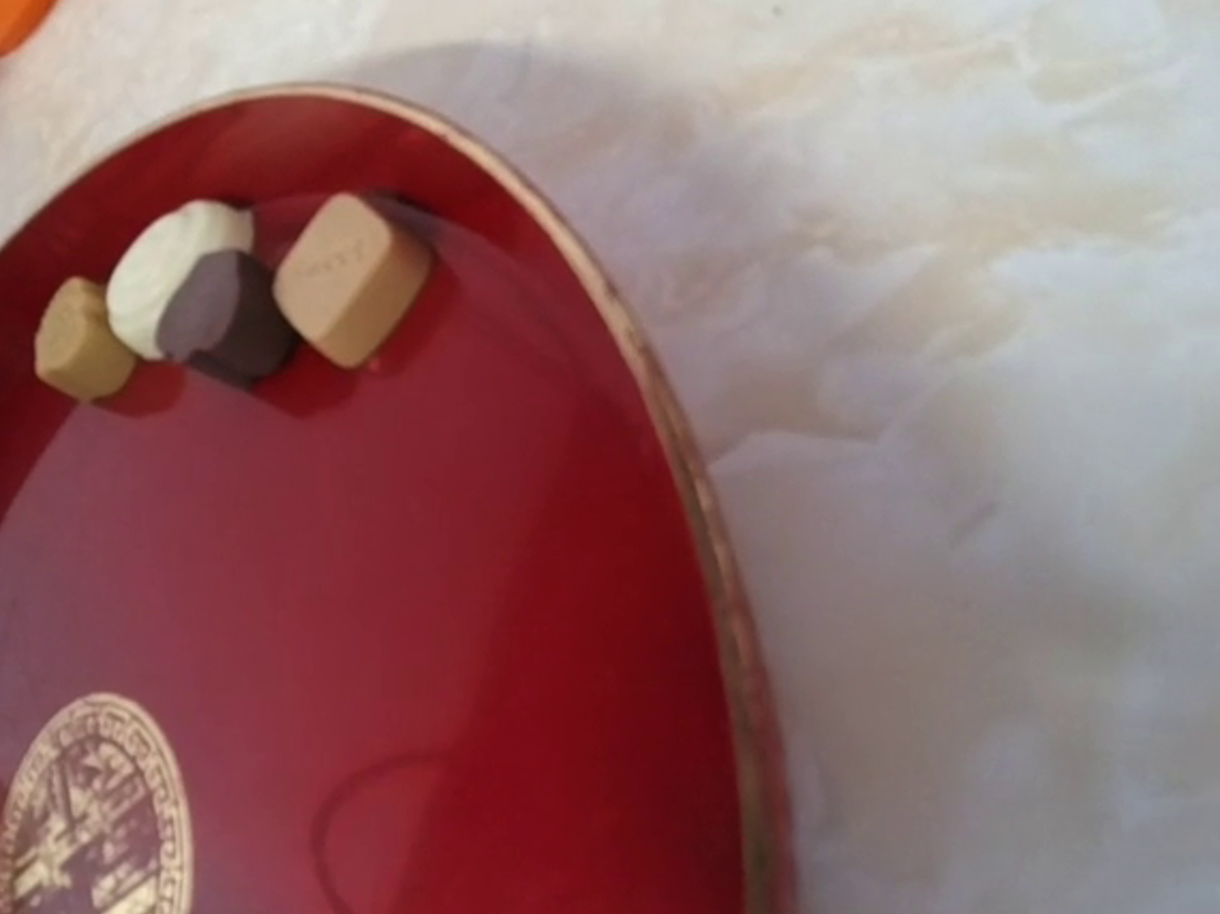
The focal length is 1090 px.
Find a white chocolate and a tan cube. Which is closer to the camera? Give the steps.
White chocolate: pixel (204, 225), depth ~ 21.5 cm
Tan cube: pixel (356, 268), depth ~ 18.0 cm
Compare the depths: 18.0 < 21.5
Closer: tan cube
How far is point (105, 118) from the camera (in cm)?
30.0
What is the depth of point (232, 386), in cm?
21.0
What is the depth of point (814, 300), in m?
0.148
